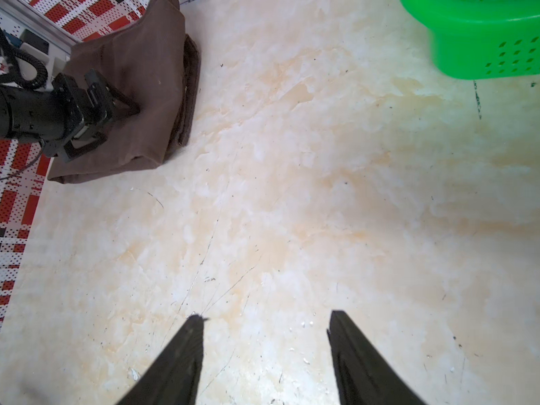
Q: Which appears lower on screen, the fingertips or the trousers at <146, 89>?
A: the fingertips
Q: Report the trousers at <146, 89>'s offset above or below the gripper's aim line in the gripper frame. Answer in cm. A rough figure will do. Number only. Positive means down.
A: -8
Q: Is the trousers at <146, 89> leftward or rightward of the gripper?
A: left
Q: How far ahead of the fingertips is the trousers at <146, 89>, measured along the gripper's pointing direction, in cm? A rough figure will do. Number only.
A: 34
